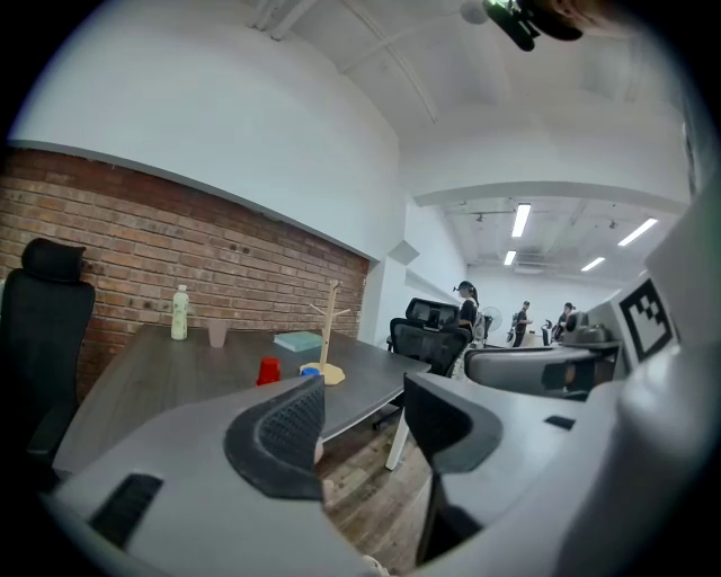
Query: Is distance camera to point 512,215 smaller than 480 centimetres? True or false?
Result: True
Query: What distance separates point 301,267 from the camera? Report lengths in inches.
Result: 43.5 inches
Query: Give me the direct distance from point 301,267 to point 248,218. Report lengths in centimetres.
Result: 45.2 centimetres
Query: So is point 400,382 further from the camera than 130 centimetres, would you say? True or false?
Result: False
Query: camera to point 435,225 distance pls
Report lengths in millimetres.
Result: 2729 millimetres
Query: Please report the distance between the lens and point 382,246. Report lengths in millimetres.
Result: 1556 millimetres
